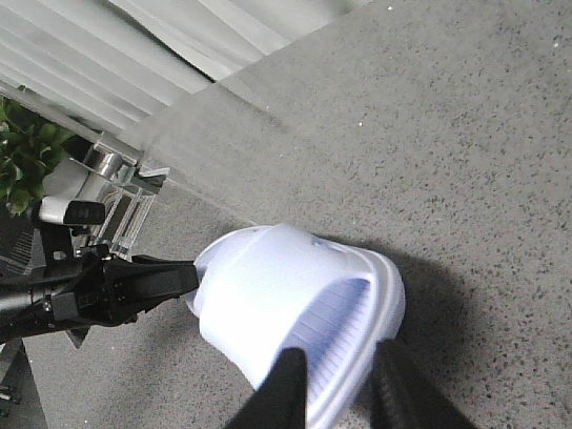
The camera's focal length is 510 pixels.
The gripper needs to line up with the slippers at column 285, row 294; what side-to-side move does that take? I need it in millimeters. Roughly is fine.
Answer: 28 millimeters left
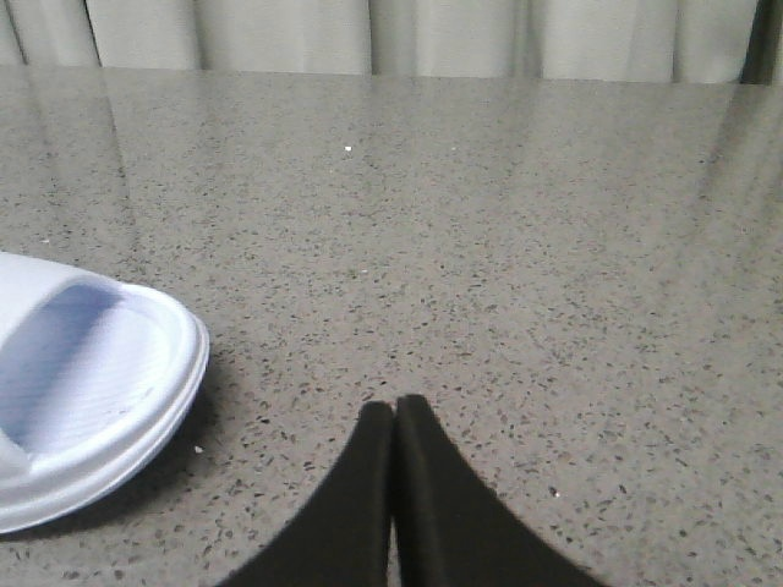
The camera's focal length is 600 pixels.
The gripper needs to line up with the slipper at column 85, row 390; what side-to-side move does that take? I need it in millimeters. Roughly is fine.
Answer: 95 millimeters left
